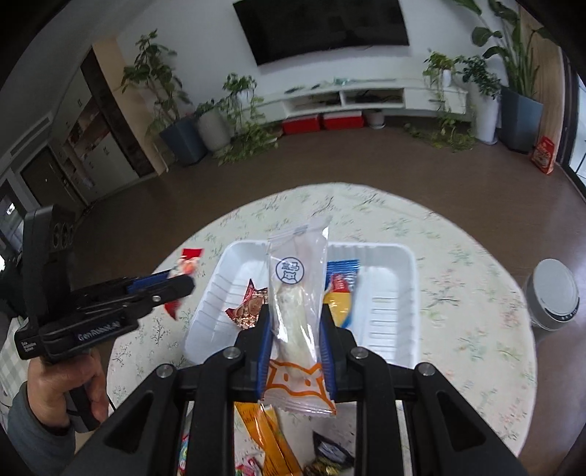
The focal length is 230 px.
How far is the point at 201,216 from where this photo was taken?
1.452m

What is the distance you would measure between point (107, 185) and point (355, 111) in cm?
395.1

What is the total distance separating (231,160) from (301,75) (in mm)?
1026

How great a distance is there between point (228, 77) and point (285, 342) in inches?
85.74

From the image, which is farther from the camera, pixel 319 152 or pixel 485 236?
pixel 319 152

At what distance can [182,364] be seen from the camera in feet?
0.878

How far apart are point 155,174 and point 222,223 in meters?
2.830

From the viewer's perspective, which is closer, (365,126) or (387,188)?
(387,188)

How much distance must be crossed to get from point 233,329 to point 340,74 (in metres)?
2.090

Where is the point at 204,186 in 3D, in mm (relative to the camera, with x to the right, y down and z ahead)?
(-760, -571, 1729)

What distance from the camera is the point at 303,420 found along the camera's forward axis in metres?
0.194

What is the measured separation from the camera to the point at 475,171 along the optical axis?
3.307ft

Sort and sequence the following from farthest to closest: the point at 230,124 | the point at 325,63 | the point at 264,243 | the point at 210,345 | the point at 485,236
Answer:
1. the point at 230,124
2. the point at 325,63
3. the point at 485,236
4. the point at 264,243
5. the point at 210,345

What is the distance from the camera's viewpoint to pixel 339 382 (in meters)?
0.065

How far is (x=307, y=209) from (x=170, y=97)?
234.9 centimetres

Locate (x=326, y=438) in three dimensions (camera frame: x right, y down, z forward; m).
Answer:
(0.033, 0.191, 0.174)

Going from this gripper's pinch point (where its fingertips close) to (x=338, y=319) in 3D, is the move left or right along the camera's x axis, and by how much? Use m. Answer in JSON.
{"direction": "right", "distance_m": 0.045}

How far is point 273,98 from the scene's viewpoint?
1592 mm

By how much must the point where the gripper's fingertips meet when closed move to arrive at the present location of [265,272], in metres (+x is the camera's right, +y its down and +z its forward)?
(-0.044, -0.009, 0.204)

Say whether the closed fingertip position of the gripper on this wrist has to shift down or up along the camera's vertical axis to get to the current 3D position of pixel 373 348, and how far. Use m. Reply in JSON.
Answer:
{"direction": "down", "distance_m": 0.070}

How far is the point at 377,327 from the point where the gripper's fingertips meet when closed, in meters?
0.155

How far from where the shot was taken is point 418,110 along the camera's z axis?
4.847ft

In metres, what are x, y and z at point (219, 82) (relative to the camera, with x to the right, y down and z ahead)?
(-0.729, -1.667, 1.619)

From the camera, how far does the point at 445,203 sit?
3.104ft

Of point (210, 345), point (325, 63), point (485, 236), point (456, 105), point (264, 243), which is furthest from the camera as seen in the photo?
point (325, 63)

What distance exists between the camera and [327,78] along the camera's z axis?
1.516 meters
